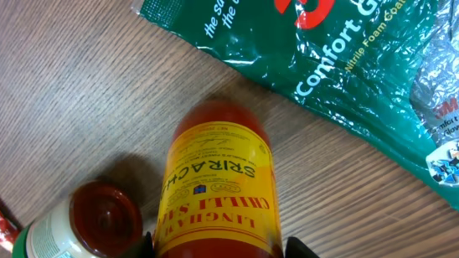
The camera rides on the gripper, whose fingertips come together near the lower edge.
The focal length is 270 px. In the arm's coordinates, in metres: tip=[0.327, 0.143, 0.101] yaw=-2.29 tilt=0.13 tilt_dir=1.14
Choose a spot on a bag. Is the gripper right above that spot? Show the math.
Bag: pixel (377, 62)
Spot straight below the gripper: (240, 127)
Offset right in the image ~ 0.075 m
Offset up in the image ~ 0.051 m
Image right, in the arm's axes = (cos(yaw), sin(yaw)) = (cos(-2.29), sin(-2.29)) = (-0.659, -0.752)
Image up, in the arm's axes = (-sin(yaw), cos(yaw)) = (0.752, -0.659)
Move = offset right * image right + offset up * image up = 0.075 * (-0.659, -0.752) + 0.051 * (0.752, -0.659) = (-0.011, -0.090) m
New position = tip + move = (0.327, 0.143) + (-0.011, -0.090) = (0.316, 0.053) m
Length of the move = sqrt((-0.011)**2 + (-0.090)**2) = 0.091 m
Lined up (within 0.02 m)? 0.091 >= 0.02, so no
